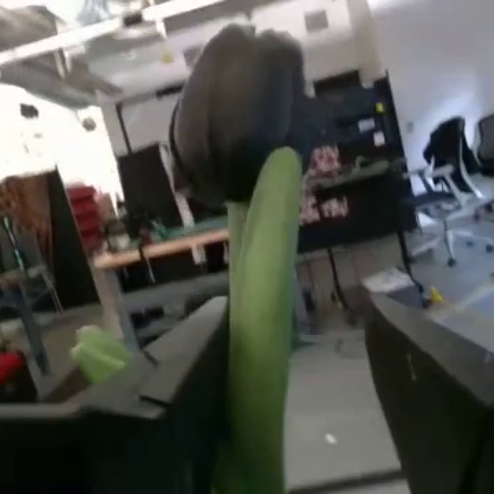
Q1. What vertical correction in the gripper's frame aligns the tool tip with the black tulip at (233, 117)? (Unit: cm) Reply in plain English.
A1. Move the gripper 4.7 centimeters up.

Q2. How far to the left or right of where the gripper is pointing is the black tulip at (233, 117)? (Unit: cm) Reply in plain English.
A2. Should be 1.5 centimeters left.

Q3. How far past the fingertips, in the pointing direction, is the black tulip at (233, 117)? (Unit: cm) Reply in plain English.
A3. Roughly 1.2 centimeters.

